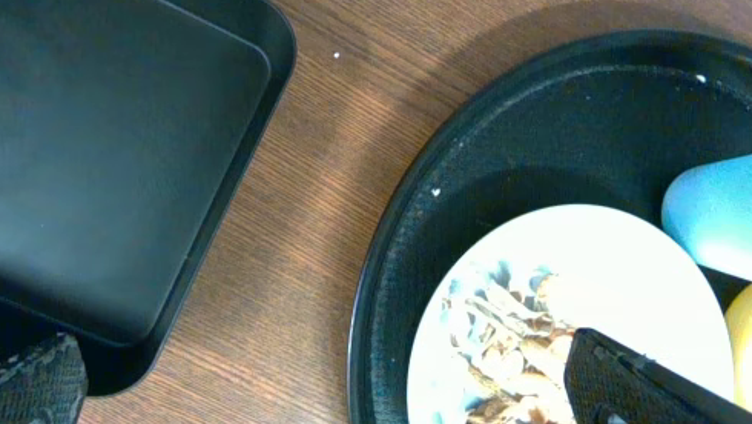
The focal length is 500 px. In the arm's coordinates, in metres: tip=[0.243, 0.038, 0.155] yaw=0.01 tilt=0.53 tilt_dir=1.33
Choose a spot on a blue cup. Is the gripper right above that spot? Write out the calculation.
Blue cup: at (743, 202)
Where the gripper would land: (280, 265)
Error right in the image ≈ 0.216 m
Error up in the image ≈ 0.036 m
Image right, in the arm's axes = (cos(yaw), sin(yaw)) = (cos(0.01), sin(0.01)) = (1.000, 0.010)
Image up, in the arm's axes = (-sin(yaw), cos(yaw)) = (-0.010, 1.000)
Move = error right × image right + error up × image up = 0.216 × (1.000, 0.010) + 0.036 × (-0.010, 1.000) = (0.216, 0.038) m
New position = tip + move = (0.243, 0.038) + (0.216, 0.038) = (0.459, 0.076) m
Distance to move = √(0.216² + 0.038²) = 0.219 m
Lined up (within 0.02 m)? 0.219 ≥ 0.02, so no
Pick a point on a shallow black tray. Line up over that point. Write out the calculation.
Shallow black tray: at (637, 105)
Where the gripper would land: (280, 265)
Error right in the image ≈ 0.209 m
Error up in the image ≈ 0.094 m
Image right, in the arm's axes = (cos(yaw), sin(yaw)) = (cos(0.01), sin(0.01)) = (1.000, 0.010)
Image up, in the arm's axes = (-sin(yaw), cos(yaw)) = (-0.010, 1.000)
Move = error right × image right + error up × image up = 0.209 × (1.000, 0.010) + 0.094 × (-0.010, 1.000) = (0.208, 0.096) m
New position = tip + move = (0.243, 0.038) + (0.208, 0.096) = (0.451, 0.134) m
Distance to move = √(0.208² + 0.096²) = 0.229 m
Lined up to begin with (within 0.02 m)? 0.229 ≥ 0.02, so no
